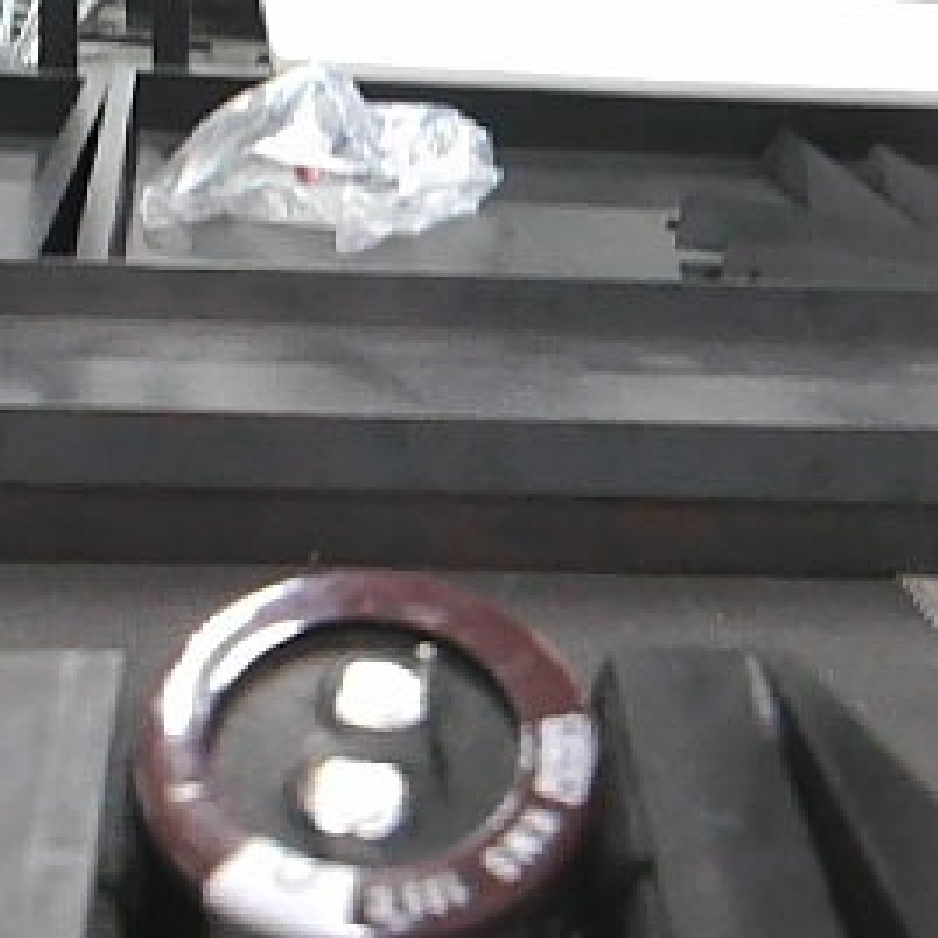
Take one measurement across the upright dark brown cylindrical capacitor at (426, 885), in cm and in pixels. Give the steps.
Real size: about 2.3 cm
Edges: (159, 885), (572, 885)
Apparent size = 572 - 159 = 413 px
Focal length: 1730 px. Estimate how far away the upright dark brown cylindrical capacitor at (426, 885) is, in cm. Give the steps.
Depth = focal length * real size / apparent size = 1730 * 2.3 / 413 = 9.6 cm
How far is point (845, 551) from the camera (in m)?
0.804
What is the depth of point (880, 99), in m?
1.812
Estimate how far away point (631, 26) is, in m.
2.141
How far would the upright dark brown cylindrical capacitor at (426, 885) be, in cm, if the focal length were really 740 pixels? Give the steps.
Depth = focal length * real size / apparent size = 740 * 2.3 / 413 = 4.1 cm
